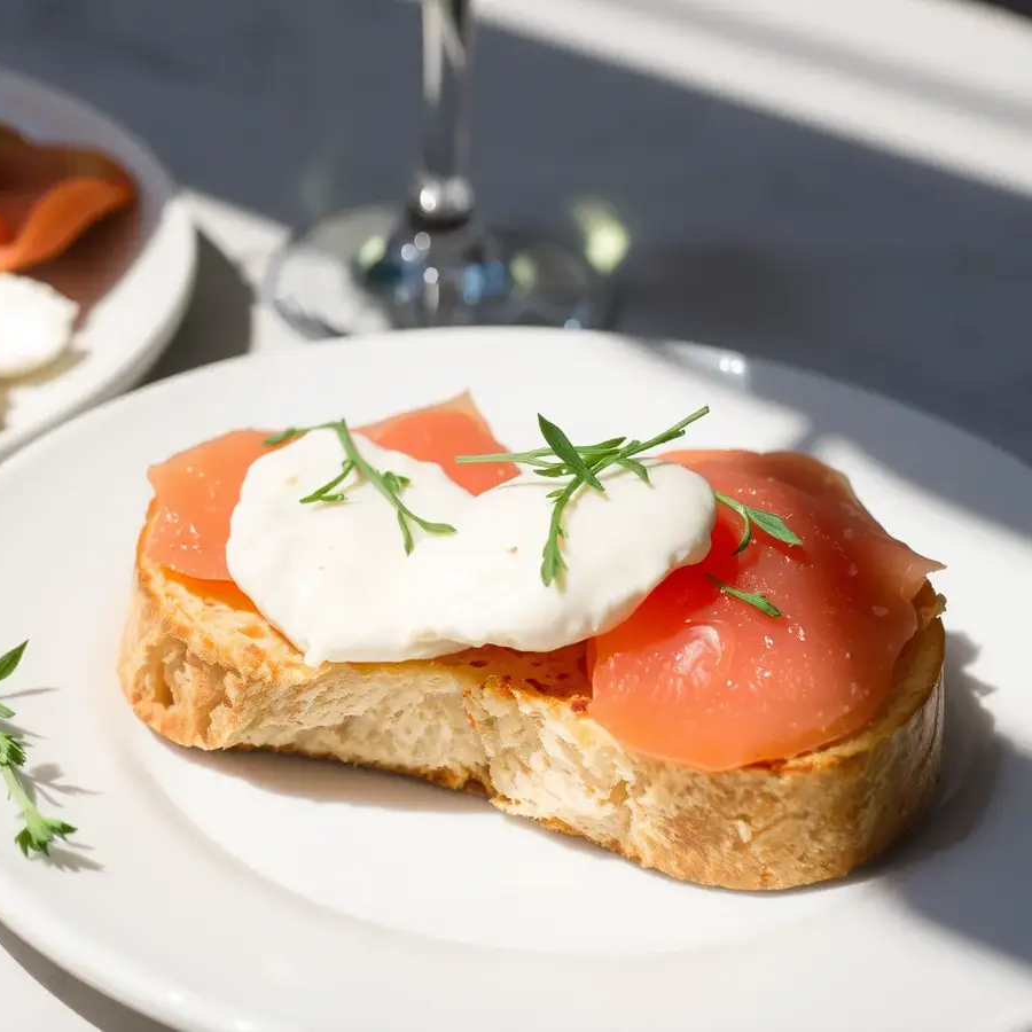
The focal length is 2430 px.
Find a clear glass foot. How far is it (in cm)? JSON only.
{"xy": [432, 276], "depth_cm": 47.5}
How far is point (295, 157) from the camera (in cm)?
54.7
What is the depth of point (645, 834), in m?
0.33
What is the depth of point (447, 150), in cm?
46.7
